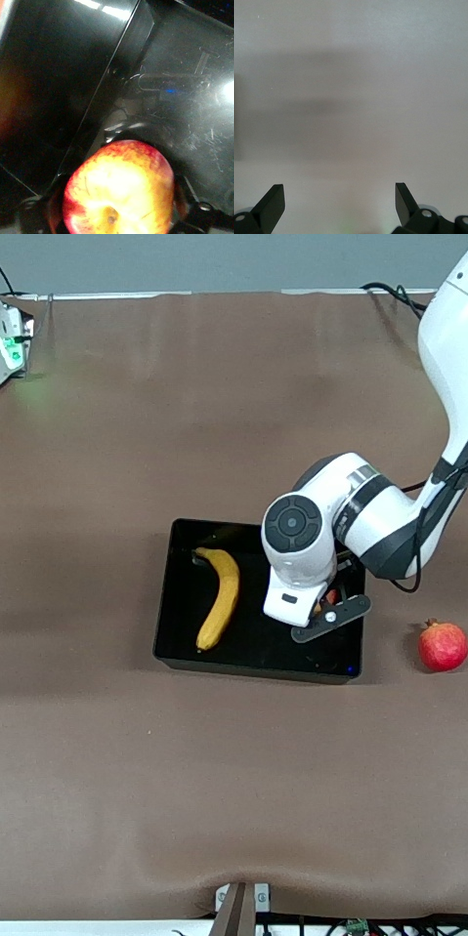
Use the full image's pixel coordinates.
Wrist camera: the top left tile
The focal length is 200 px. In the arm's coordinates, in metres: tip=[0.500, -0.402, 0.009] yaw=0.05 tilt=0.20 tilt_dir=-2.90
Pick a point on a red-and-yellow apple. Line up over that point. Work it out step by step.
Red-and-yellow apple: pixel (119, 188)
Going straight down, the gripper lands at: (122, 188)
Gap right in the image ~ 0.012 m
Gap up in the image ~ 0.026 m
Image right, in the arm's axes = (cos(yaw), sin(yaw)) = (cos(0.05), sin(0.05)) = (0.999, 0.050)
Image up, in the arm's axes = (-sin(yaw), cos(yaw)) = (-0.050, 0.999)
Move = gap right * image right + gap up * image up = 0.012 * (0.999, 0.050) + 0.026 * (-0.050, 0.999) = (0.011, 0.027) m
Target = tip + move = (0.500, -0.402) + (0.011, 0.027) = (0.511, -0.375) m
Length of the move = sqrt(0.011**2 + 0.027**2) = 0.029 m
Lined up before the move (within 0.02 m)? 0.029 >= 0.02, so no
